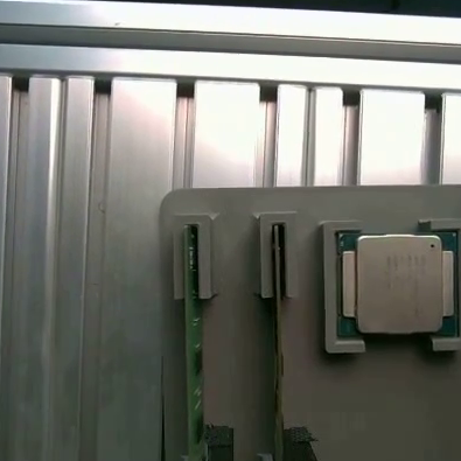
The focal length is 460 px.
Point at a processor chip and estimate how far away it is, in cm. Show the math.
Location: (398, 267)
Endpoints: (400, 235), (400, 333)
Span in pixels = 333 - 235 = 98 px
True span ≈ 4.2 cm
Distance from the camera = focal length · true span / span in pixels = 460 · 4.2 / 98 = 19.7 cm
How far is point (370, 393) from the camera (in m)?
0.212
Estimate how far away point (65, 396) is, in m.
0.218
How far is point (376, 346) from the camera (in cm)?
21.2
